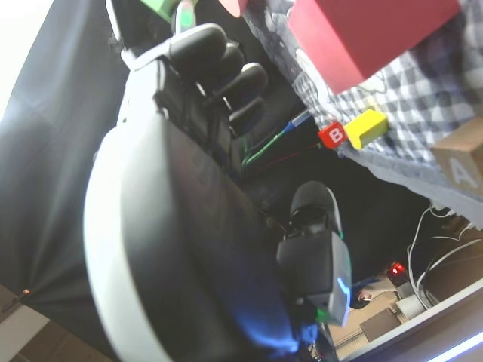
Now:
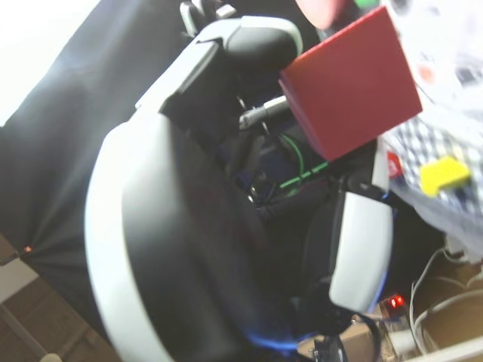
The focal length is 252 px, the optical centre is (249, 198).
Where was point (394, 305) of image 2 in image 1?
[396, 274]
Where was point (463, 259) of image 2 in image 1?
[450, 213]
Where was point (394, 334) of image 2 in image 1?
[402, 301]
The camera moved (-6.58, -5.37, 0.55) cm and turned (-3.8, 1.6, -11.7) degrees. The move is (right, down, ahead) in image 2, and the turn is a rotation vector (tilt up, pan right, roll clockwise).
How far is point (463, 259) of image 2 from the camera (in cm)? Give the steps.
Match in image 1: (450, 213)
Lens distortion: too large to triangulate
Depth ≈ 53.2 cm
